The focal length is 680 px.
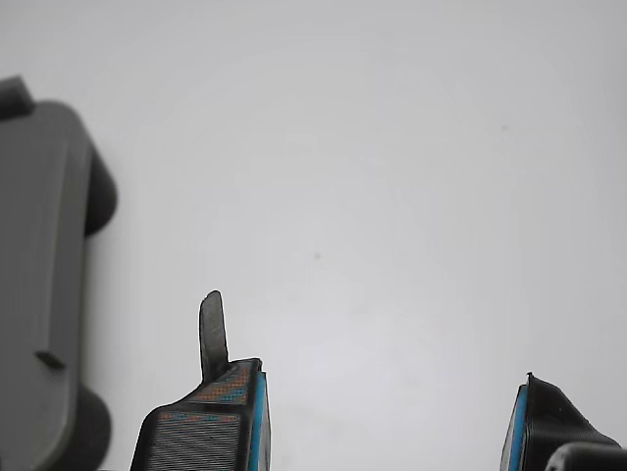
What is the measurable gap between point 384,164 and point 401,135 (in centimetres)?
2.0

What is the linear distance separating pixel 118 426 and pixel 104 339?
1.67 inches

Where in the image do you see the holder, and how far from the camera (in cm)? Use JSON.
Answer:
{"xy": [34, 293], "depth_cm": 23.8}

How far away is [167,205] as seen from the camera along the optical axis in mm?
326

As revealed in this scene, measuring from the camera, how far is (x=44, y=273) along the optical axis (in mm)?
235

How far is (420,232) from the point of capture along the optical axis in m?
0.313

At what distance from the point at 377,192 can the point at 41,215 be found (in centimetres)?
15.8

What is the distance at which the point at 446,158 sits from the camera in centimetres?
33.1

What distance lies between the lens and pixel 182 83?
1.187ft

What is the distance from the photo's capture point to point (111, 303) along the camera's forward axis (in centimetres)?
30.5

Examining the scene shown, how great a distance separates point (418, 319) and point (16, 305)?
173mm

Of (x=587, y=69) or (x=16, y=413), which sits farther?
(x=587, y=69)

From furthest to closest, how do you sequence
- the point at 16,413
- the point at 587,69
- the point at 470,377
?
the point at 587,69 > the point at 470,377 > the point at 16,413

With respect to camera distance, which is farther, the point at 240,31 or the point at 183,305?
the point at 240,31

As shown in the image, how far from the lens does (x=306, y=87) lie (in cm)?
35.5

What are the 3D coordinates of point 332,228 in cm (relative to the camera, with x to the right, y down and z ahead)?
(0.9, -0.3, 31.6)

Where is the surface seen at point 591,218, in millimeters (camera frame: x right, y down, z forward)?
(138, -9, 311)

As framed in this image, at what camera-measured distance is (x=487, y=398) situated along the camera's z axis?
0.275m
